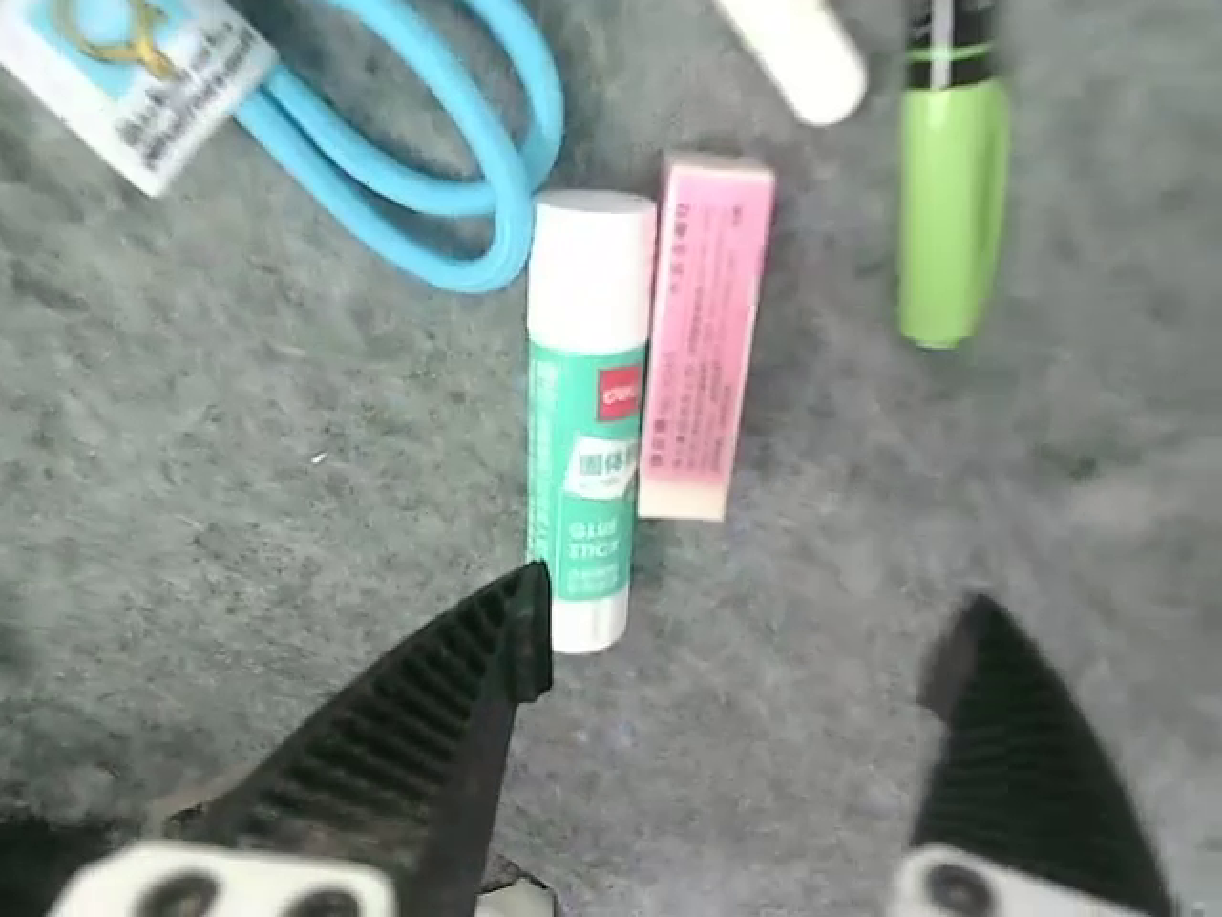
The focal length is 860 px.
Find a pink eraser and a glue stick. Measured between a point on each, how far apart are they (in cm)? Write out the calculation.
Pink eraser: at (705, 335), depth ≈ 13.9 cm
Glue stick: at (587, 409), depth ≈ 14.1 cm
Difference in the image plane ≈ 2.3 cm
Depth difference = 14.1 - 13.9 = 0.2 cm
Total distance = sqrt(difference in the image plane^2 + depth difference^2) = sqrt(2.3^2 + 0.2^2) = 2.3 cm
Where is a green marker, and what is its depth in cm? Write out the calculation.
Position in the image: (953, 213)
Edges: (902, 173), (1007, 175)
Apparent span = sqrt((1007 - 902)^2 + (175 - 173)^2) = 105 px
Physical span ≈ 1.7 cm
Depth = focal length * physical span / apparent span = 860 * 1.7 / 105 = 13.9 cm
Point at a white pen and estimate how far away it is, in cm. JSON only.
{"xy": [800, 46], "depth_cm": 12.6}
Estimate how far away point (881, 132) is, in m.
0.138
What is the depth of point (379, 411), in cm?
16.3
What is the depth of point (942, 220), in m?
0.135
